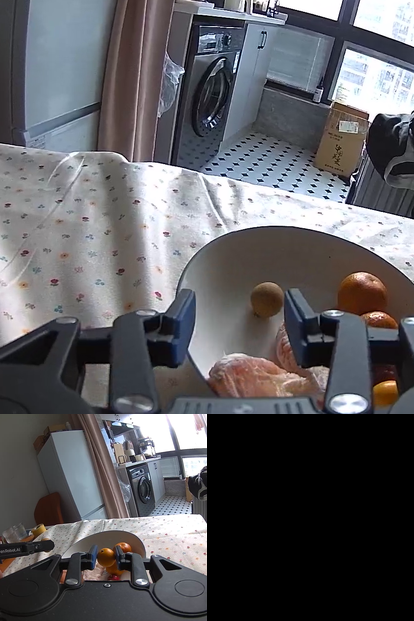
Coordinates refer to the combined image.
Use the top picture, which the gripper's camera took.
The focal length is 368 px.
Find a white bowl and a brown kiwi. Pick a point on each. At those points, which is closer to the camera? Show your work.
White bowl: at (240, 255), depth ≈ 29.6 cm
Brown kiwi: at (267, 300), depth ≈ 26.9 cm
Compare the depths: 26.9 < 29.6
Closer to the camera: brown kiwi
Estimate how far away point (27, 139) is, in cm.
82.5
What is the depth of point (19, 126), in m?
0.805
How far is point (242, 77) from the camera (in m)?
2.188
